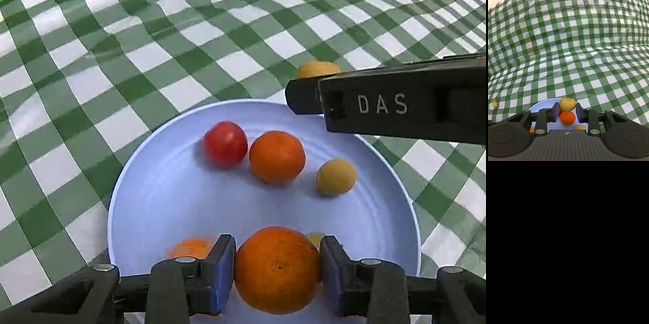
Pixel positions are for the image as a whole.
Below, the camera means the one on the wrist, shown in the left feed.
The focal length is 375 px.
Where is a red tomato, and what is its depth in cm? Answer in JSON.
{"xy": [226, 144], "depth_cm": 24.9}
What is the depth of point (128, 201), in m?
0.215
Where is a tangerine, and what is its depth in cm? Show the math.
Pixel: (276, 156)
Opposite edges: (248, 157), (305, 157)
Span in the image = 305 - 248 = 57 px
Actual span ≈ 3.9 cm
Distance from the camera = focal length × actual span / span in the image = 375 × 3.9 / 57 = 25.7 cm
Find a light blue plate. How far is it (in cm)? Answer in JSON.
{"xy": [169, 200], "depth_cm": 23.8}
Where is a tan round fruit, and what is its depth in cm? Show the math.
Pixel: (336, 176)
Opposite edges: (315, 177), (356, 177)
Span in the image = 356 - 315 = 41 px
Actual span ≈ 2.9 cm
Distance from the camera = focal length × actual span / span in the image = 375 × 2.9 / 41 = 26.5 cm
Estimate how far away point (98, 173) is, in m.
0.240
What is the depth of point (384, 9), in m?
0.448
